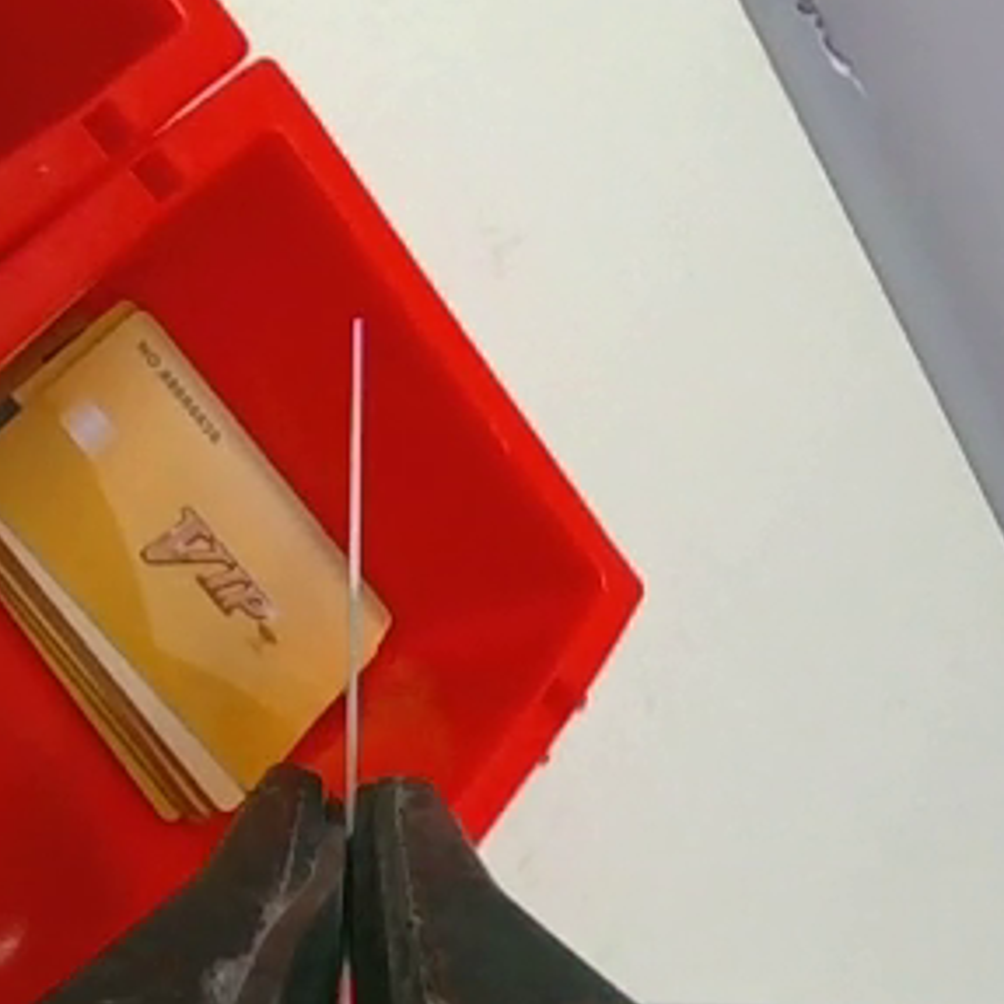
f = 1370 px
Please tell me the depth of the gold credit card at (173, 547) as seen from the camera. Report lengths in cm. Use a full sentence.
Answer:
From where the picture was taken, the gold credit card at (173, 547) is about 26.5 cm away.
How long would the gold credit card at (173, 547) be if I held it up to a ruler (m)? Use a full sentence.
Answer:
The longest side of the gold credit card at (173, 547) is approximately 0.087 m.
